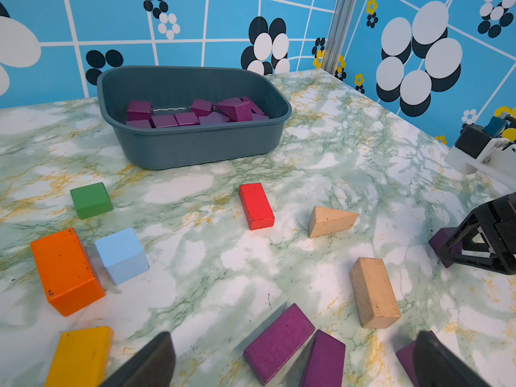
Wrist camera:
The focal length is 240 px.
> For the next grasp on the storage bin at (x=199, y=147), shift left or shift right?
Left.
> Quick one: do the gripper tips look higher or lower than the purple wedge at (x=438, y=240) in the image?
Lower.
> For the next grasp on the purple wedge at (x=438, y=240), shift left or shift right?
Right.
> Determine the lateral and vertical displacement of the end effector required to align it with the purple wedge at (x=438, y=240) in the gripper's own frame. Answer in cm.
Right: 20.2 centimeters; down: 10.2 centimeters.
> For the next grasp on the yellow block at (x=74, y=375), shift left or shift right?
Left.
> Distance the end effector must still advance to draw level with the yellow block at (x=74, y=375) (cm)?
3.7 centimeters.
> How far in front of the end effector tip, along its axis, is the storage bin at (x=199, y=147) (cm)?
25.4 centimeters.
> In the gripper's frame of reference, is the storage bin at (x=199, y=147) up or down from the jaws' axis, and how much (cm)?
Up: 0.6 centimeters.
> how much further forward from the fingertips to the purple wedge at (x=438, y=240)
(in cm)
21.4 centimeters.
